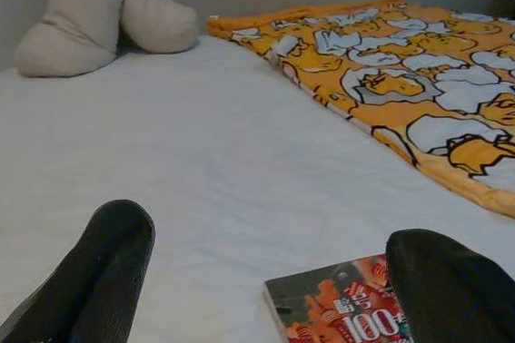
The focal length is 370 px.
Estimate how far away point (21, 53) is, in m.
0.874
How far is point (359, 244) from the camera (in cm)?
40.3
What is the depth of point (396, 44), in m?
0.934
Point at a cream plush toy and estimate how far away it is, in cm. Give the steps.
Position in the image: (105, 28)
Endpoints: (27, 32), (198, 32)
Apparent size = 198 - 27 = 171 px
Physical size ≈ 41.7 cm
Depth = focal length · physical size / apparent size = 370 · 41.7 / 171 = 90.2 cm
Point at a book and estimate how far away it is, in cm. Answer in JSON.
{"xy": [355, 336], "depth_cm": 31.4}
